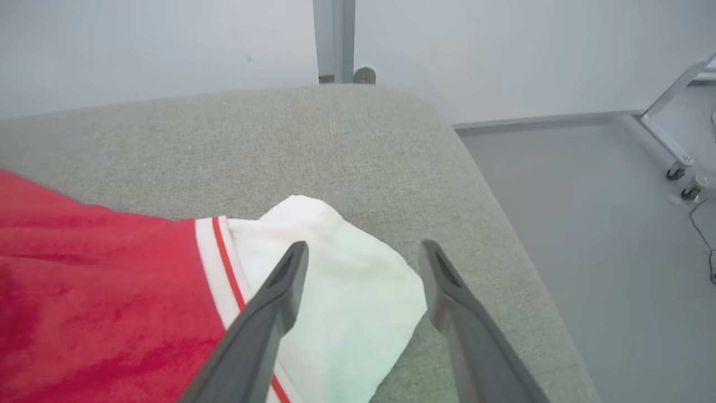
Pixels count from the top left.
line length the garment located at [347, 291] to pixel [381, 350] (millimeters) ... 37
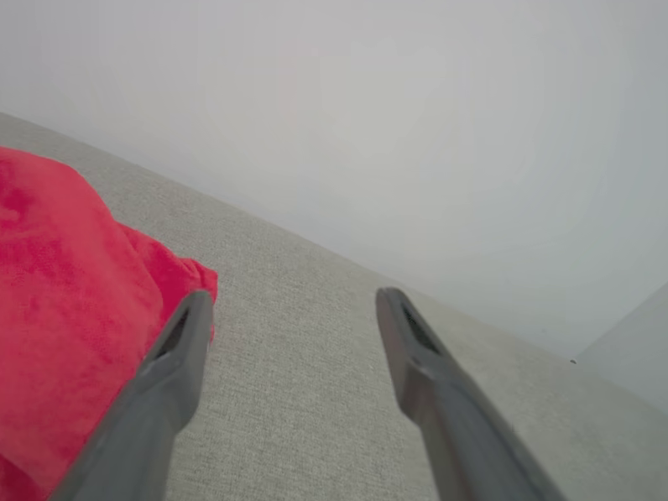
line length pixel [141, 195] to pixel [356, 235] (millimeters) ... 339
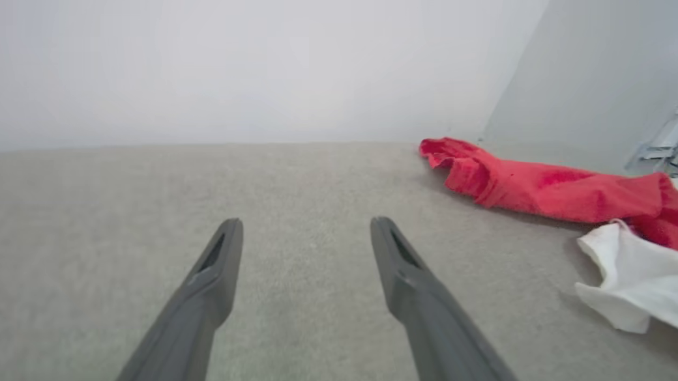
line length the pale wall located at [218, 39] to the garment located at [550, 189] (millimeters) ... 411
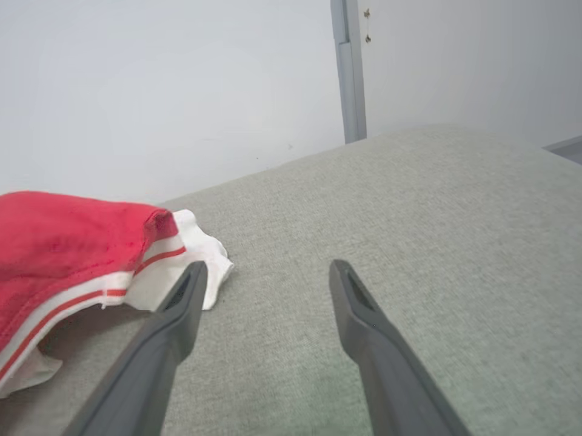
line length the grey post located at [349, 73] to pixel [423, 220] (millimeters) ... 417
